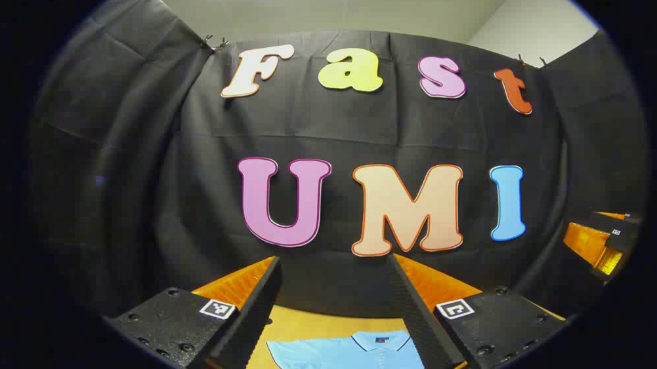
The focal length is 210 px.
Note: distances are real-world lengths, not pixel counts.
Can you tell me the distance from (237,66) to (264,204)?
0.680 metres

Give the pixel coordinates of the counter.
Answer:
[311,328]

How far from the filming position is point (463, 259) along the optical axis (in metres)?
0.492

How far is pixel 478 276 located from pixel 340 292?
436 millimetres

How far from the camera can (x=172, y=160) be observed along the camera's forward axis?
648mm

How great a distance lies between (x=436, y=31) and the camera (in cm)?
126.0

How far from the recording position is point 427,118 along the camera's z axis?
0.591 metres

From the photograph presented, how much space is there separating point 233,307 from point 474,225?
0.639 metres

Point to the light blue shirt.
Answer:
(357, 361)

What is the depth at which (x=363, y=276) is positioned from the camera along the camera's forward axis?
55.6cm

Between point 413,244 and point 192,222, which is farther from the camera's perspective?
point 192,222

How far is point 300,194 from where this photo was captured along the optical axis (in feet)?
1.927

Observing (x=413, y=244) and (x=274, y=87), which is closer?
(x=413, y=244)

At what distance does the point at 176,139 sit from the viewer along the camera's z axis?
657mm

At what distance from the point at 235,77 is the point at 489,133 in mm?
995

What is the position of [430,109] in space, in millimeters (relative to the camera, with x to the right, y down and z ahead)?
(341, -280, 596)

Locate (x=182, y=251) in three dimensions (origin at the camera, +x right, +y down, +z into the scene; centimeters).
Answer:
(-55.7, 30.2, 62.0)

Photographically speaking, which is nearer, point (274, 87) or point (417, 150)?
point (417, 150)

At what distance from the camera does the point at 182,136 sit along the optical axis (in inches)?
25.83
